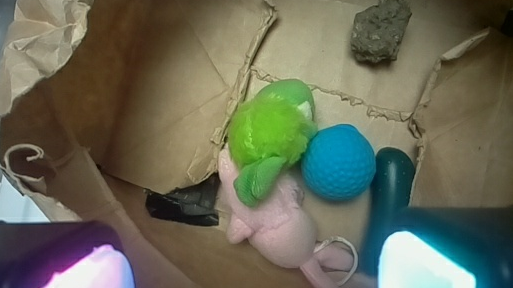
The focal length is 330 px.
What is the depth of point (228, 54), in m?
0.222
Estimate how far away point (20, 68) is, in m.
0.120
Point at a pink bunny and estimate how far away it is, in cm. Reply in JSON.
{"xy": [279, 226], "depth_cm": 17.5}
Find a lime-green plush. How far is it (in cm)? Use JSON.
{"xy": [268, 136], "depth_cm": 16.0}
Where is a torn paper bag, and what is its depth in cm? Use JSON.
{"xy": [175, 51], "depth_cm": 23.0}
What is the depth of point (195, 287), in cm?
15.4
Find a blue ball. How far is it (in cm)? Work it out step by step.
Location: (339, 164)
Endpoints: (312, 191), (365, 138)
Apparent size = √((365 - 312)² + (191 - 138)²) = 75 px
True size ≈ 4.0 cm
Distance = focal length × true size / apparent size = 330 × 4.0 / 75 = 17.6 cm
